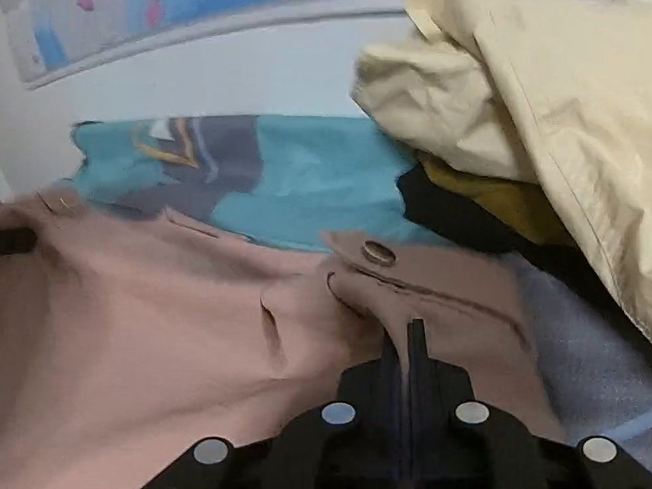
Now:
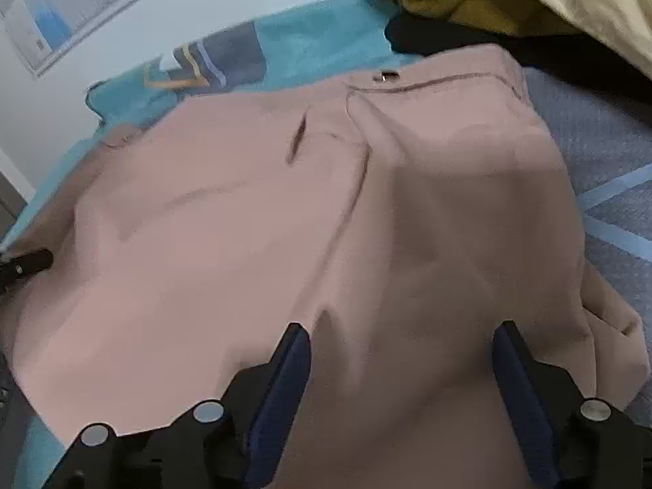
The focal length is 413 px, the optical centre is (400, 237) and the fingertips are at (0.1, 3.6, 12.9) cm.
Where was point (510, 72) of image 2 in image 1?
[520, 305]
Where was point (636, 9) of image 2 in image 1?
out of view
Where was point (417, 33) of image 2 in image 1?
[433, 202]
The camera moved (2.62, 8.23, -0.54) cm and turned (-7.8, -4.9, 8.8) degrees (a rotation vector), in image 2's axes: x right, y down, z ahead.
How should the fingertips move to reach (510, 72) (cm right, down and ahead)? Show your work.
Match in image 1: (520, 305)
Lens distortion: too large to triangulate
Estimated depth ≈ 19.8 cm
Right of the camera ≈ 5.8 cm
Down from the camera ≈ -8.7 cm
Offset = (right, down, depth) - fingertips = (5.8, -8.7, 19.8) - (0.1, 3.6, 12.9) = (5.7, -12.3, 6.9) cm
Between the fingers? no
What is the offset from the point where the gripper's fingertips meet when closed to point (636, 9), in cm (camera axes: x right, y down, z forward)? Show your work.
Match in image 1: out of view, so can't triangulate
Estimated depth ≈ 11.3 cm
Right of the camera ≈ 8.4 cm
Down from the camera ≈ -8.2 cm
Offset = (right, down, depth) - fingertips = (8.4, -8.2, 11.3) - (0.1, 3.6, 12.9) = (8.3, -11.8, -1.6) cm
Between the fingers? no
